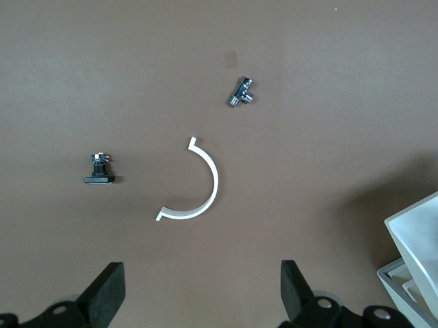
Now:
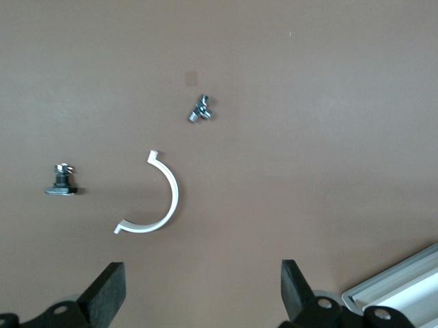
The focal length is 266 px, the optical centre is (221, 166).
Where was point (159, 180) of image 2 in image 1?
[199, 166]
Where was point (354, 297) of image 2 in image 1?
[390, 273]
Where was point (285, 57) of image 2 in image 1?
[330, 35]
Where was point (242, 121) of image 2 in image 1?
[284, 104]
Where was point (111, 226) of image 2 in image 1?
[152, 213]
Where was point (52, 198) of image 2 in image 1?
[91, 187]
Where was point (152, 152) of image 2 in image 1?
[191, 138]
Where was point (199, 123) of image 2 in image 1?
[239, 107]
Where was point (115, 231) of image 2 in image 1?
[156, 219]
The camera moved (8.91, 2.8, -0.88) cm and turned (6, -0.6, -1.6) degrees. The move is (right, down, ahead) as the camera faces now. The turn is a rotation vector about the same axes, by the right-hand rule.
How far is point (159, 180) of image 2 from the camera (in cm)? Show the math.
In image 1: (199, 166)
Lens distortion: small
Without the rotation = (199, 166) rotated by (-6, 0.6, 1.6) degrees = (201, 193)
Parallax in x = 201 - 159 = 42 px
Pixels from centre = 201 - 221 = -20 px
Depth = (focal length * move right - pixels from centre * move ahead) / parallax = (266 * 8.91 - (-20) * (-0.88)) / 42 = (2370.06 - 17.6) / 42 = 2352.46 / 42 = 56.0 cm
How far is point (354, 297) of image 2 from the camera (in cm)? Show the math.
In image 1: (390, 273)
Lens distortion: small
Without the rotation = (390, 273) rotated by (-6, 0.6, 1.6) degrees = (399, 313)
Parallax in x = 399 - 354 = 45 px
Pixels from centre = 399 - 221 = 178 px
Depth = (focal length * move right - pixels from centre * move ahead) / parallax = (266 * 8.91 - 178 * (-0.88)) / 45 = (2370.06 - (-156.64)) / 45 = 2526.7 / 45 = 56.1 cm
